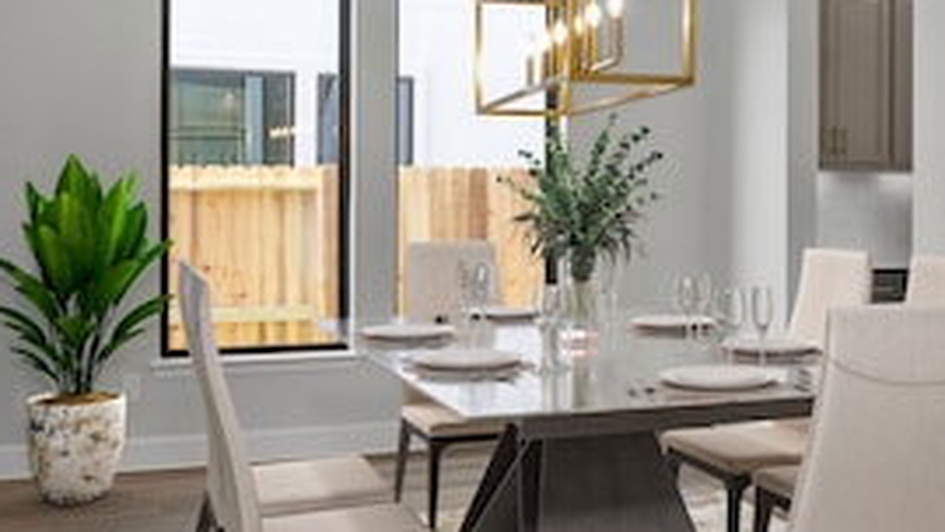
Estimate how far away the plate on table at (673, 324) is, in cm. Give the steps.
Edges: (630, 323), (715, 323)
True span ≈ 24.9 cm
Apparent span = 715 − 630 = 85 px
Focal length ≈ 1160 px
Distance = focal length × true span / apparent span = 1160 × 24.9 / 85 = 339.8 cm
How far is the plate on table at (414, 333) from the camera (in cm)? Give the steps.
Edges: (360, 333), (456, 331)
True span ≈ 25.8 cm
Apparent span = √((456 − 360)² + (333 − 331)²) = 96 px
Distance = focal length × true span / apparent span = 1160 × 25.8 / 96 = 311.8 cm
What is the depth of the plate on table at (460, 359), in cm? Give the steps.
Edges: (411, 359), (522, 359)
True span ≈ 25.3 cm
Apparent span = 522 − 411 = 111 px
Distance = focal length × true span / apparent span = 1160 × 25.3 / 111 = 264.4 cm
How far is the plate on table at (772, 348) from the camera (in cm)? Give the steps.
Edges: (722, 350), (822, 350)
True span ≈ 23.7 cm
Apparent span = 822 − 722 = 100 px
Distance = focal length × true span / apparent span = 1160 × 23.7 / 100 = 274.9 cm
